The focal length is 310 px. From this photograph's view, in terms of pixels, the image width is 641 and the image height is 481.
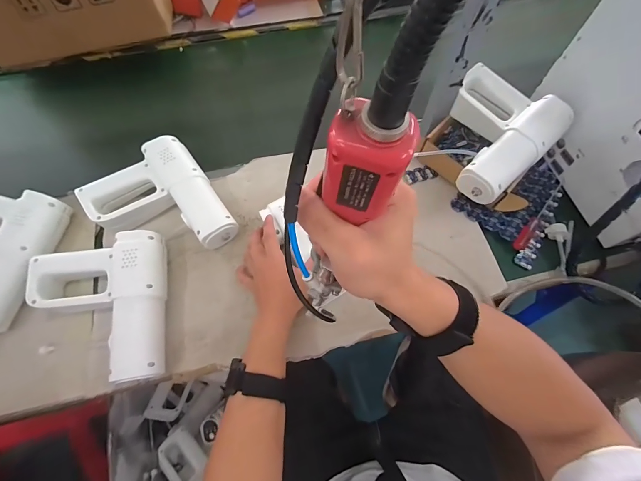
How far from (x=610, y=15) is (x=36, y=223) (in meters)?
0.881

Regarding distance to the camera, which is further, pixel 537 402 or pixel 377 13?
pixel 377 13

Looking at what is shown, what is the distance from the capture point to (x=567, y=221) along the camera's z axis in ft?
1.757

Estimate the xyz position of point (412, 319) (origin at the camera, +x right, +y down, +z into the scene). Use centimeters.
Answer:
(7.1, 6.0, 23.9)

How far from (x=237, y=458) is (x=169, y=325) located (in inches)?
9.05

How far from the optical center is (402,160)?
0.142 meters

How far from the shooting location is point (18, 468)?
76.7cm

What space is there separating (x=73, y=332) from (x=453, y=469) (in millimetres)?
664

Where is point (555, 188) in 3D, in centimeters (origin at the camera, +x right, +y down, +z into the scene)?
(41.6, -9.1, 55.0)

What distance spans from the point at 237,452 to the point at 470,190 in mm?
457

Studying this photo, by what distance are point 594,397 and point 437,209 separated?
340 mm

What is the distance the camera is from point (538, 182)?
0.563 meters

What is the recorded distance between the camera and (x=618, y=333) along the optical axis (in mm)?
1158

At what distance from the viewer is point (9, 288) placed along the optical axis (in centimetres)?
46.2

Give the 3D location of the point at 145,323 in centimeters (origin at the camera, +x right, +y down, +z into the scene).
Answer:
(-24.2, 11.5, 43.2)

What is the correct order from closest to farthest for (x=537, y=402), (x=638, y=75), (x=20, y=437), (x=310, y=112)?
(x=310, y=112), (x=537, y=402), (x=638, y=75), (x=20, y=437)

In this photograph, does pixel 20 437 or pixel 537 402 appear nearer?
pixel 537 402

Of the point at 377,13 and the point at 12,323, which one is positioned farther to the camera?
the point at 377,13

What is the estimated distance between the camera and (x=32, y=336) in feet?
1.567

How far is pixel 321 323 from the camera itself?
478mm

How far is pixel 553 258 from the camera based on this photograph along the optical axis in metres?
0.514

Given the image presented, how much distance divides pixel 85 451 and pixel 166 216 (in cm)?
88.5

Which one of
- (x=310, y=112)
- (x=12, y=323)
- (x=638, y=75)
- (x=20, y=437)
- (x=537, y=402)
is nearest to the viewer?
(x=310, y=112)
